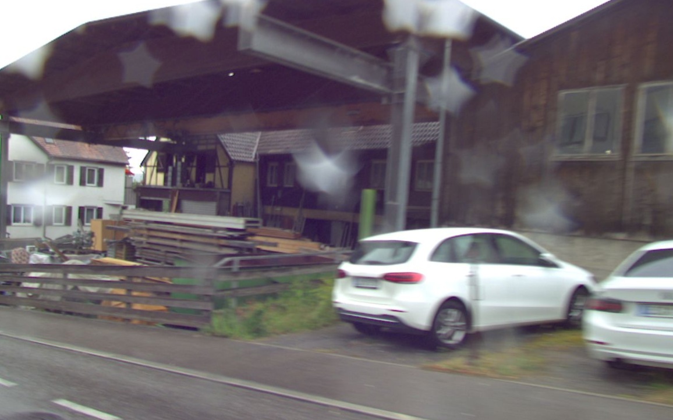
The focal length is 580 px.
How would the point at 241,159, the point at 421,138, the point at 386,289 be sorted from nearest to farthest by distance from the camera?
the point at 386,289
the point at 421,138
the point at 241,159

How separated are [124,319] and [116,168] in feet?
103

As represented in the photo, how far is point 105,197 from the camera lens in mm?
38150

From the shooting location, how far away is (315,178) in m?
29.6

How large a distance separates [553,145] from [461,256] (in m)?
4.84

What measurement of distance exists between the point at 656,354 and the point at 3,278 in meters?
12.5

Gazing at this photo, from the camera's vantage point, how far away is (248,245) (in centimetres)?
1336

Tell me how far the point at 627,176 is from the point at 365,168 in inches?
657

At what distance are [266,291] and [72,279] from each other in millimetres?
5218

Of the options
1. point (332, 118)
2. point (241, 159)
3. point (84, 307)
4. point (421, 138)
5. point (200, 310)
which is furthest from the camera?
point (241, 159)

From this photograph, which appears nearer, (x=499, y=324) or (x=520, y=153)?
(x=499, y=324)

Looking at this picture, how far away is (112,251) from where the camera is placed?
58.0 feet

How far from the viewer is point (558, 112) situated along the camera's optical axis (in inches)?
447

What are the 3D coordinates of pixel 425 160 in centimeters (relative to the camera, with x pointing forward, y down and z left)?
(2426, -192, -351)

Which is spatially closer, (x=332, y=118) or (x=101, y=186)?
(x=332, y=118)

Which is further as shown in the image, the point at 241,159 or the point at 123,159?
the point at 123,159

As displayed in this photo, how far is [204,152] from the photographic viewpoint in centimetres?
3276

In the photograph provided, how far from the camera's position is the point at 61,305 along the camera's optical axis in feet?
38.6

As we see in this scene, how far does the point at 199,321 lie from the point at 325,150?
20.5 m

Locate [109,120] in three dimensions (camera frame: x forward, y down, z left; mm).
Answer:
(28868, -4538, 11672)

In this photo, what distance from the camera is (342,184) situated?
28062mm

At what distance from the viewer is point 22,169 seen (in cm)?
3371

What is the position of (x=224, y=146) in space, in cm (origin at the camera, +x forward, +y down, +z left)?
(3188, -342, 624)
